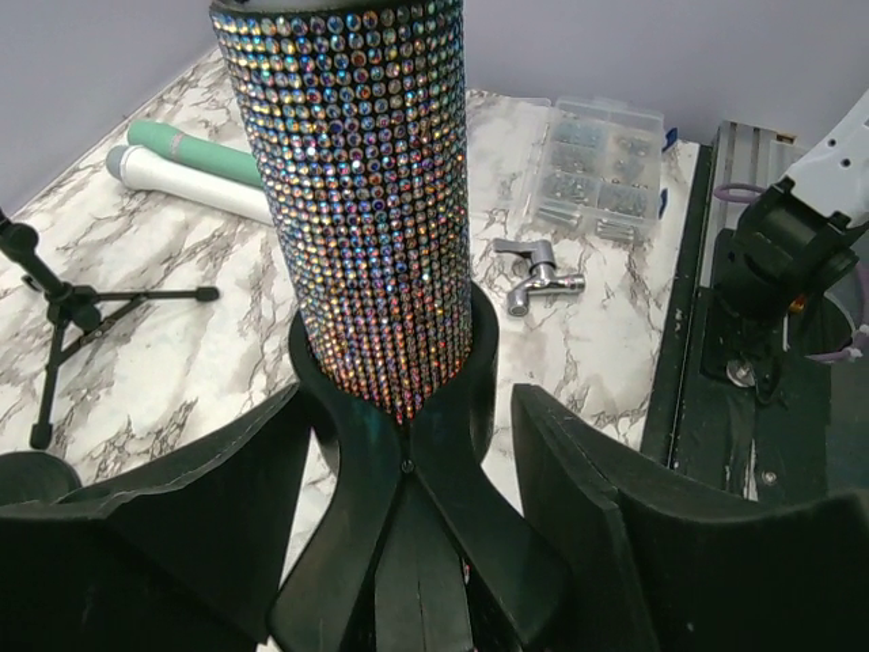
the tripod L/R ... Left
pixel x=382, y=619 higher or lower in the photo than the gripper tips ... Lower
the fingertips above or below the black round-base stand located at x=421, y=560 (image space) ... Above
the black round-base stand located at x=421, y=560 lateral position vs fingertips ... Right 0.4 centimeters
